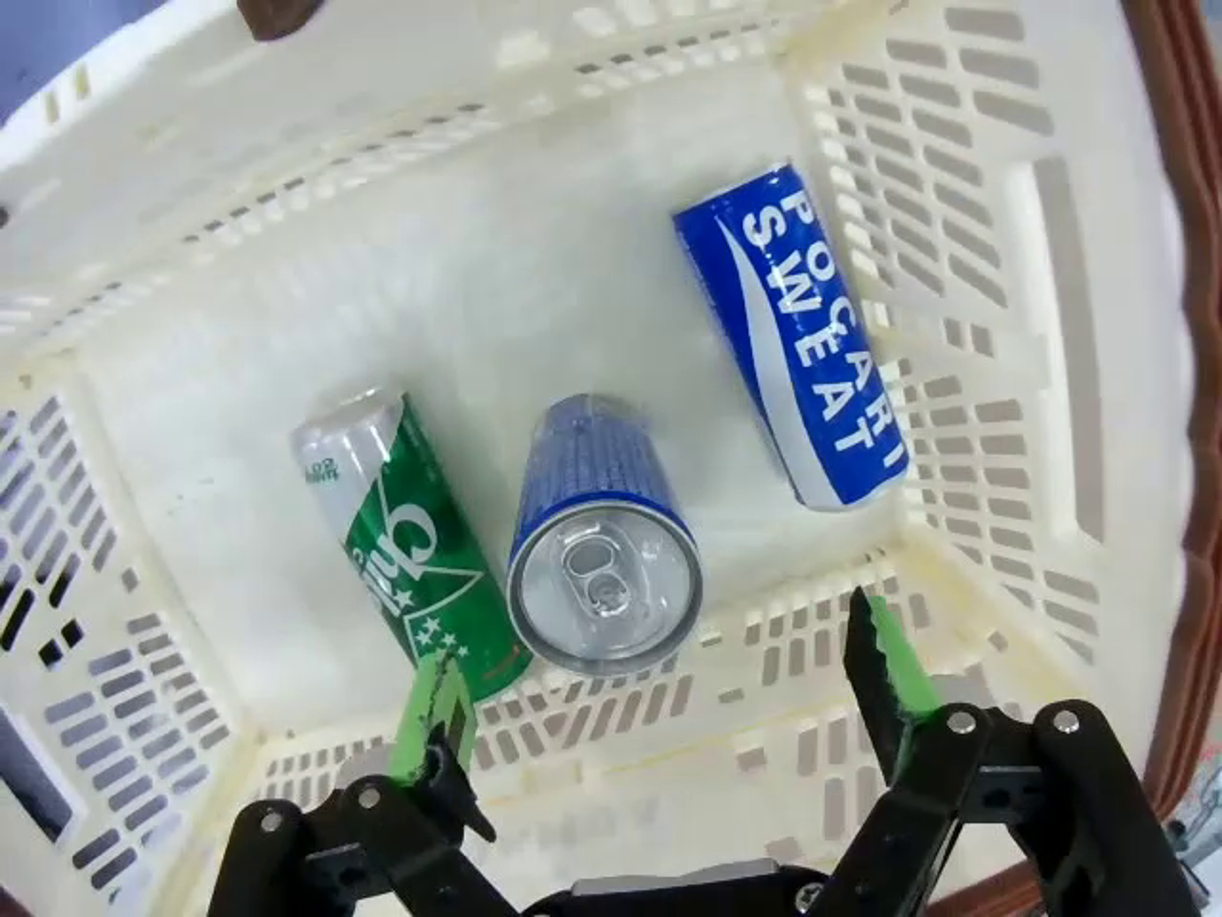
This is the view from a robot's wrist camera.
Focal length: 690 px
The horizontal direction the blue Pocari Sweat can at 800,335 must move in the image to reach the green can at 413,547 is left.
Vertical direction in the photo, the blue Pocari Sweat can at 800,335 to the green can at 413,547: down.
